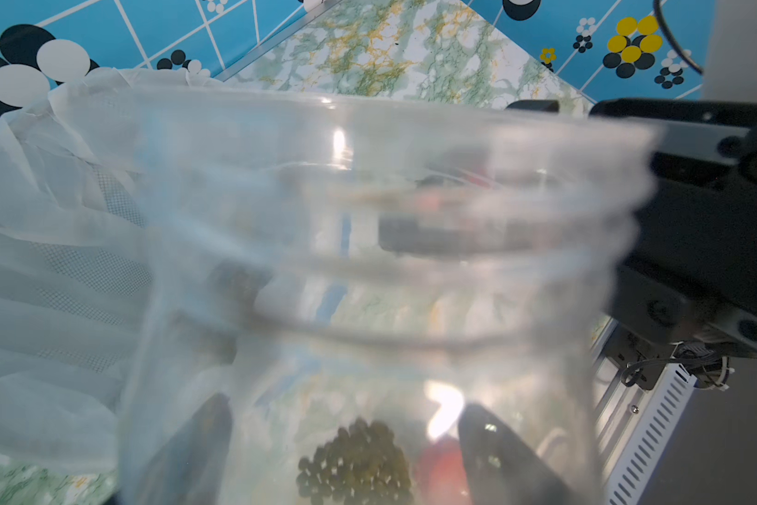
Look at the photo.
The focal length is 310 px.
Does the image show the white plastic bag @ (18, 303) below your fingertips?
no
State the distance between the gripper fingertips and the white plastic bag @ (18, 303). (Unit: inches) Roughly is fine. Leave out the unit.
10
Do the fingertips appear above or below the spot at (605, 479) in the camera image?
above
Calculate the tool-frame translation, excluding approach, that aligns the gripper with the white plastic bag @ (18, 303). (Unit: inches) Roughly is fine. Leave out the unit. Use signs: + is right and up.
-9, -2
